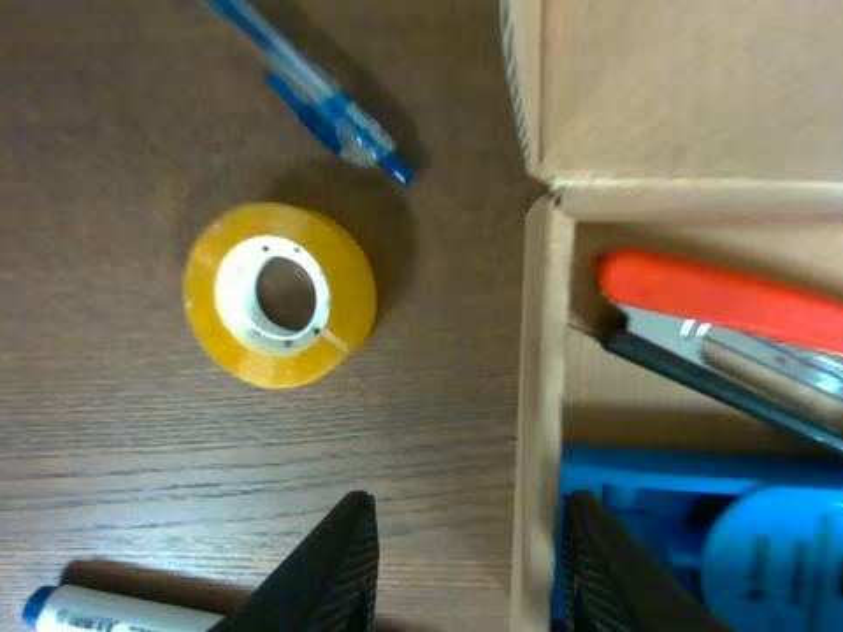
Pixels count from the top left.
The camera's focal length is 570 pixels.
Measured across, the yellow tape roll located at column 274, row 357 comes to 6 cm.
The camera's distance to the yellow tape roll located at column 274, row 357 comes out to 17 cm.
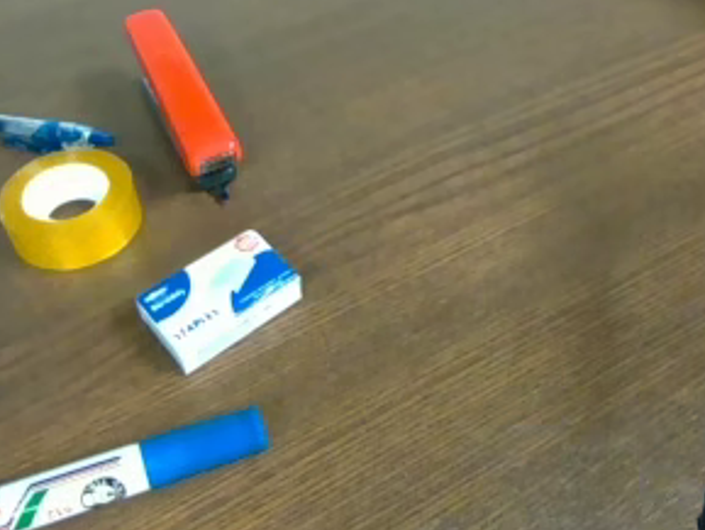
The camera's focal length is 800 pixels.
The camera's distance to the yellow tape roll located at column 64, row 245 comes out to 31 cm.
